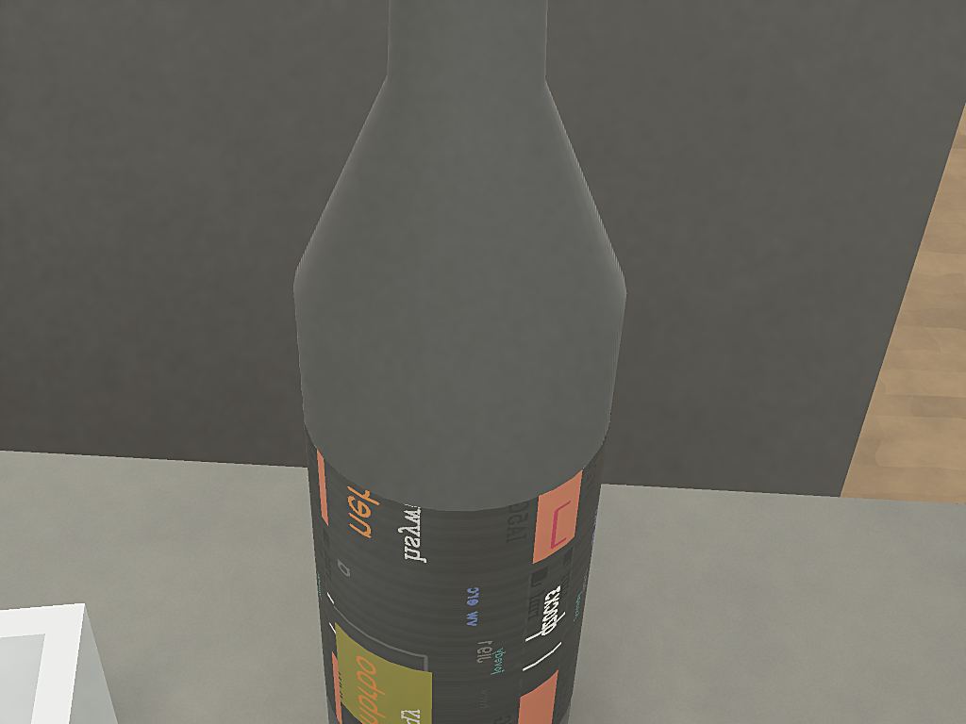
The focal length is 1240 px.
Prompt: What's the range from the camera to pixel <602, 525>? (in millimeters) Answer in JSON.
Response: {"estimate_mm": 477}

Prompt: Give me the range from the camera to pixel <527, 82>. (in millimeters) Answer in JSON.
Response: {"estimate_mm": 239}

Prompt: What's the distance to pixel <325, 366> from the camera position? (in millimeters) Answer in JSON.
Response: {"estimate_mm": 267}

Prompt: How far off is pixel <357, 579> from whoever took this picture? (in millimeters) Answer in JSON.
Response: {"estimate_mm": 305}

Prompt: Taking depth into account, what's the distance between pixel <345, 486> and pixel <357, 579>? (in millimeters) Answer in JSON.
Response: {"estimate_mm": 31}

